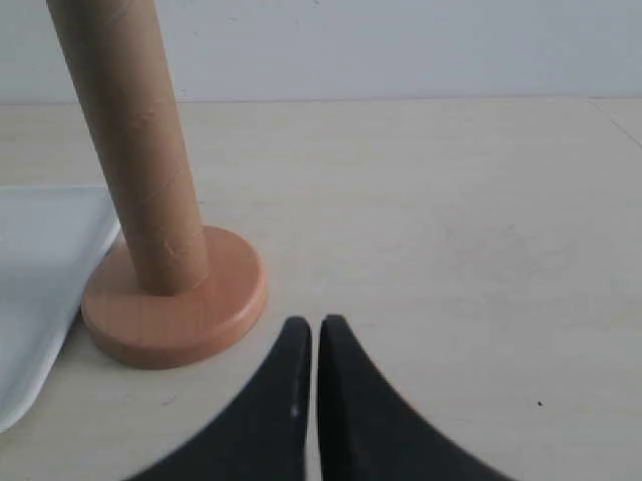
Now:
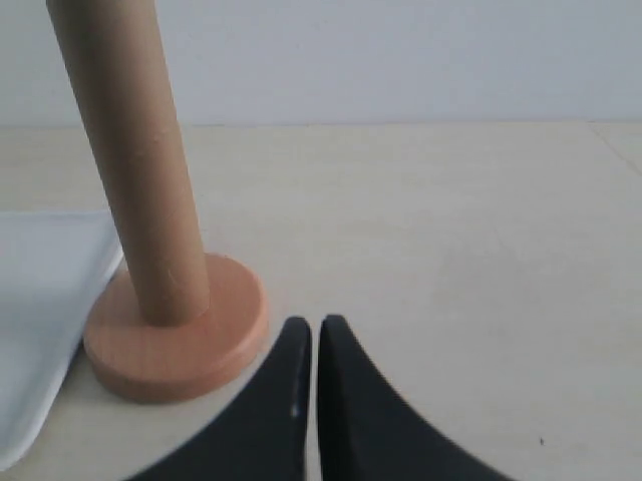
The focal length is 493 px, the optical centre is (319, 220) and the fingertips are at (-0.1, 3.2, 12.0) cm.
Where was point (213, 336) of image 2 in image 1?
[211, 304]
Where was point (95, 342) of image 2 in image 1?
[93, 310]
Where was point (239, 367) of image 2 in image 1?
[237, 333]
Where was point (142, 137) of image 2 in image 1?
[137, 108]
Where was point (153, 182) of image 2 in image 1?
[149, 153]
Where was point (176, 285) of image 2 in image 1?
[173, 255]
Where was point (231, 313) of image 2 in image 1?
[229, 282]
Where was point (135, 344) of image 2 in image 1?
[133, 312]
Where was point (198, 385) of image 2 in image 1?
[196, 351]
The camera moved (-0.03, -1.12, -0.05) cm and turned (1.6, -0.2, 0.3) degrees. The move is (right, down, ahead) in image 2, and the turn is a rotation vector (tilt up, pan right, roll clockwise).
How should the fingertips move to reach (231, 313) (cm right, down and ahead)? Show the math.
In image 1: (229, 282)
Lens distortion: small, but the point shifts too little to triangulate reliably
Depth by eye ≈ 35.5 cm
Right of the camera = (x − centre x) × depth ÷ focal length = (231 − 319) × 35.5 ÷ 493 = -6.3 cm
Down from the camera = (y − centre y) × depth ÷ focal length = (313 − 220) × 35.5 ÷ 493 = 6.7 cm
Offset = (right, down, depth) − fingertips = (-6.3, 6.7, 35.5) − (-0.1, 3.2, 12.0) = (-6.2, 3.5, 23.5) cm
Between the fingers? no
